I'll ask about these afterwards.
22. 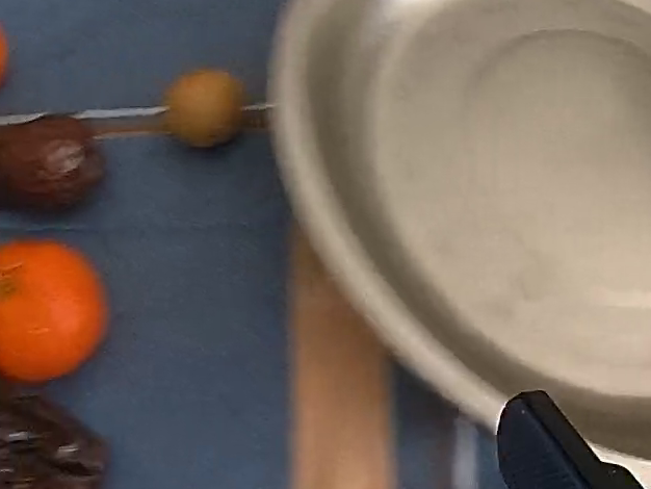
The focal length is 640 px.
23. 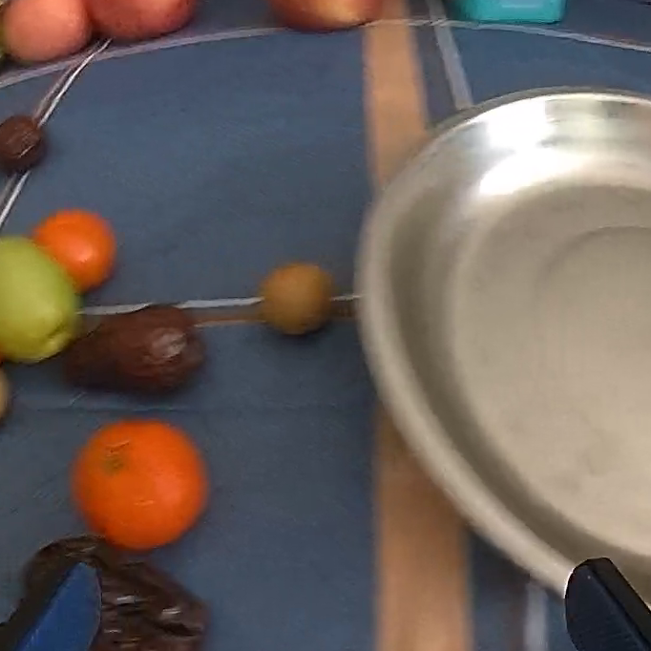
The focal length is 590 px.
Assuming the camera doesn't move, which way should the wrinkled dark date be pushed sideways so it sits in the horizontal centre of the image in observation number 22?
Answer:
right
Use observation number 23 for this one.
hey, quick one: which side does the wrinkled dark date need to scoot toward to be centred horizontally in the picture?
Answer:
right
